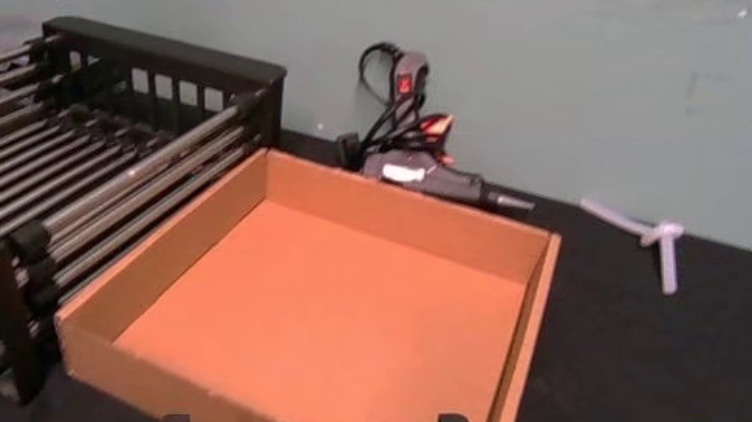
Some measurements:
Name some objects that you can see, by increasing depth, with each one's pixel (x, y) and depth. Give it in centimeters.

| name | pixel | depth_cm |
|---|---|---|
| white plastic part | [666, 232] | 39.7 |
| rotary tool | [404, 146] | 44.1 |

